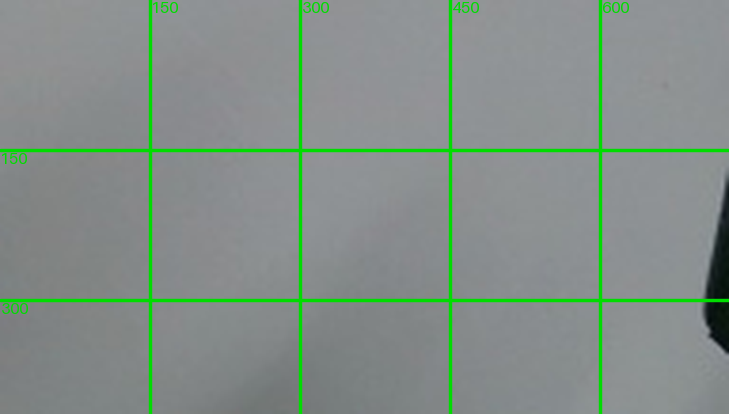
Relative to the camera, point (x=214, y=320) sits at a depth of 166mm.
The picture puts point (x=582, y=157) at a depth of 191mm.
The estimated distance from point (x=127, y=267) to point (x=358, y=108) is 66mm.
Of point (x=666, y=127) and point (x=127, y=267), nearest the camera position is point (x=127, y=267).
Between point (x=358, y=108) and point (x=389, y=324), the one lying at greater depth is point (x=358, y=108).
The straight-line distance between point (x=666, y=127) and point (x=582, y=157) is 22mm.
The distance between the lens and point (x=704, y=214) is 185mm.
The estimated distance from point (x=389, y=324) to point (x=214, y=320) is 35mm.
